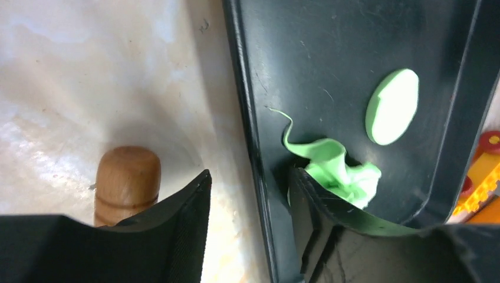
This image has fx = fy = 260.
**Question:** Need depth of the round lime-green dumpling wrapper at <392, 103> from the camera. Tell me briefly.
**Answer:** That's 20.0 cm.

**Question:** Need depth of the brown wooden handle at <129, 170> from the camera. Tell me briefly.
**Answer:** That's 11.2 cm.

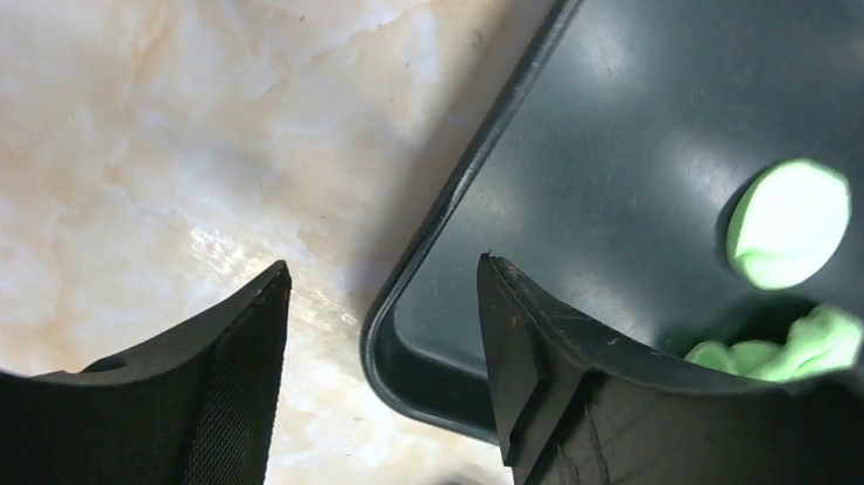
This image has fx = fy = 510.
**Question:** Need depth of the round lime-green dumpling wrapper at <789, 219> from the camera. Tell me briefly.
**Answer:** That's 22.1 cm.

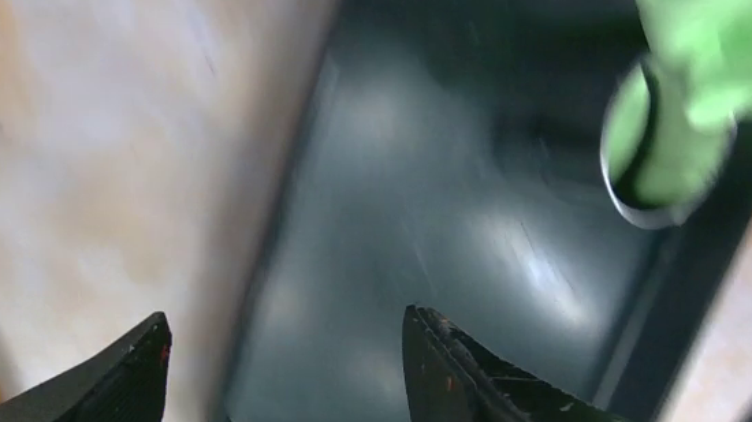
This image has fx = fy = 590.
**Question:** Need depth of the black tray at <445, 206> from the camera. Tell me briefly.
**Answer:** That's 23.4 cm.

